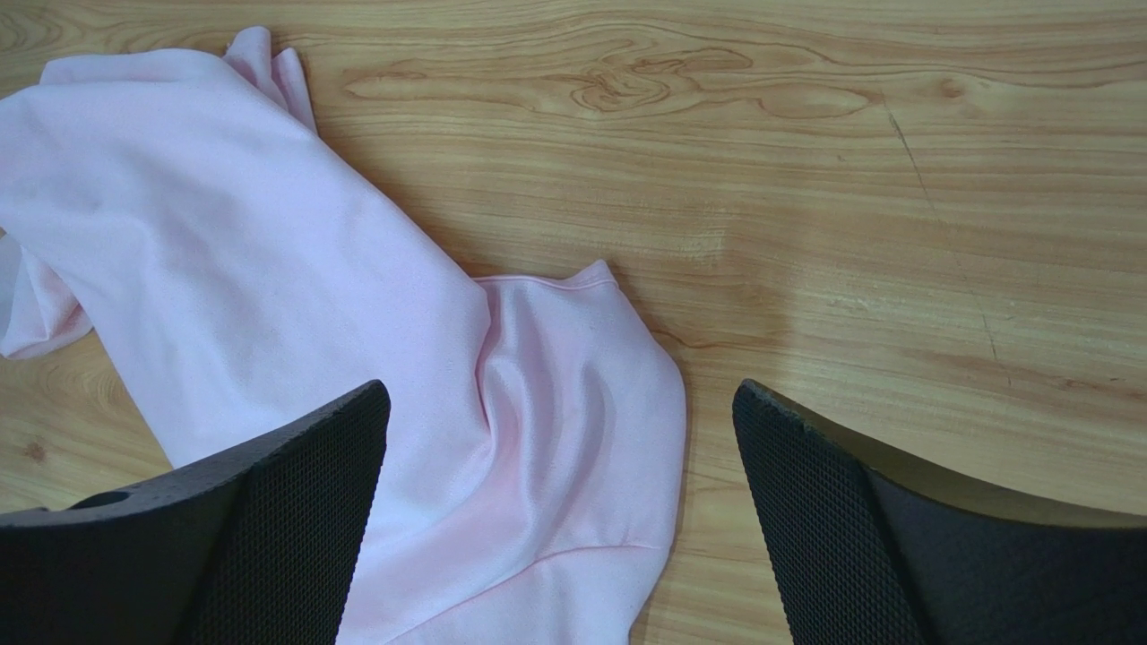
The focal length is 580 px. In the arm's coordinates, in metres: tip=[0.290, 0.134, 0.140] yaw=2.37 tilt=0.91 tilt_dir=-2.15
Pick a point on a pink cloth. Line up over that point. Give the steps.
Pink cloth: at (264, 288)
Spot straight below the gripper: (626, 360)
Error right in the image: about -0.174 m
Error up in the image: about 0.034 m
Image right, in the arm's axes = (cos(yaw), sin(yaw)) = (cos(2.37), sin(2.37)) = (-0.717, 0.697)
Image up, in the arm's axes = (-sin(yaw), cos(yaw)) = (-0.697, -0.717)
Move = error right * image right + error up * image up = -0.174 * (-0.717, 0.697) + 0.034 * (-0.697, -0.717) = (0.101, -0.146) m
New position = tip + move = (0.290, 0.134) + (0.101, -0.146) = (0.391, -0.012) m
Distance to move = sqrt(0.101^2 + (-0.146)^2) = 0.178 m
Already lined up (within 0.02 m)? 0.178 >= 0.02, so no
